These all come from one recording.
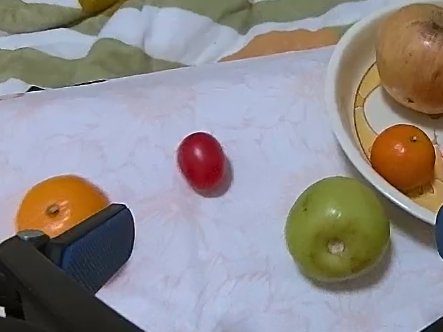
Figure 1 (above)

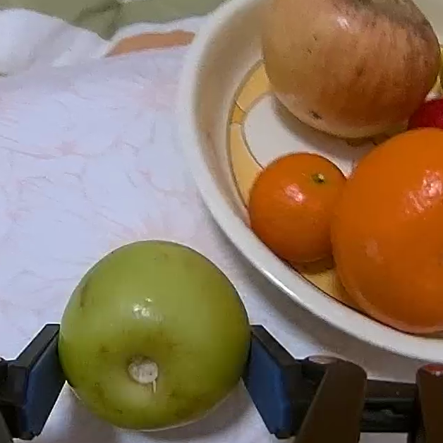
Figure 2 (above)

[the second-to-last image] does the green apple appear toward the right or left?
right

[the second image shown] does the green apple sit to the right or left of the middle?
left

